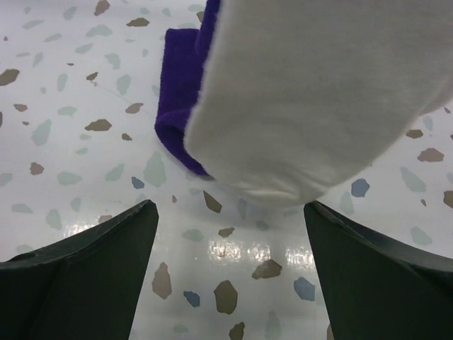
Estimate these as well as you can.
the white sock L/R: right
